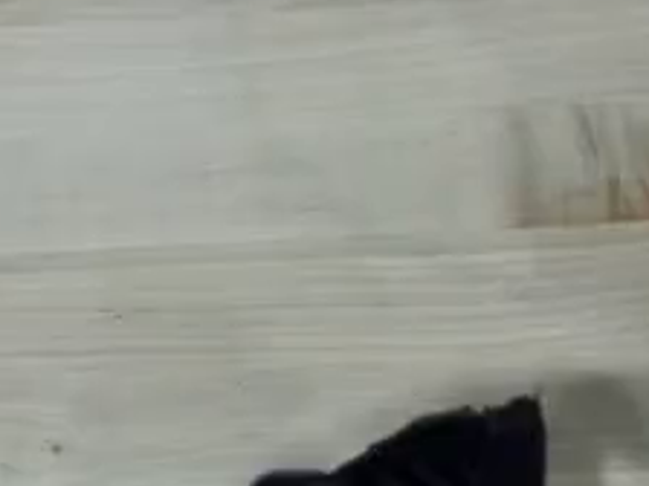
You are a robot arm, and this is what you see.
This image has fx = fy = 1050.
Is the spot at pixel (10, 1) at less than 1 m from the camera? (Y/N) Answer: Y
distance from camera to the spot at pixel (244, 128) (m)? Answer: 0.424 m
Please tell me the depth of the spot at pixel (195, 348) as seen from the camera. [m] Answer: 0.412 m
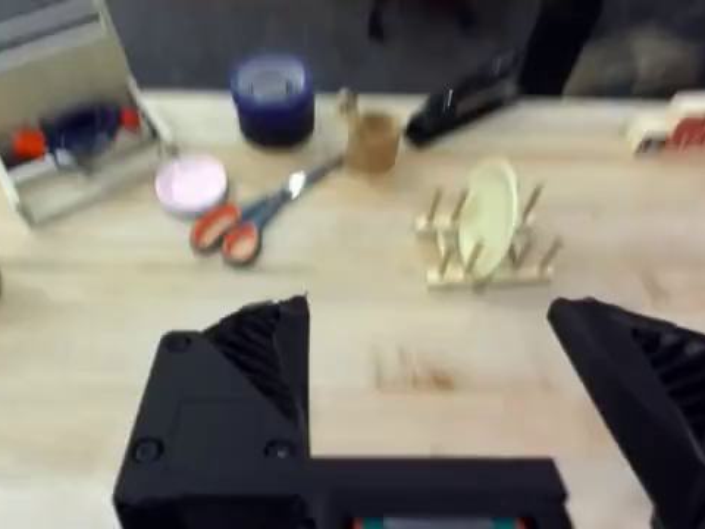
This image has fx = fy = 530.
Is the cream disc @ (486, 218) at less than 0.3 m from the camera? (Y/N) Answer: N
distance from camera to the spot at pixel (422, 203) (m)? Answer: 0.614 m
Please tell me the depth of the spot at pixel (411, 303) as seen from the camera. [m] Answer: 0.539 m
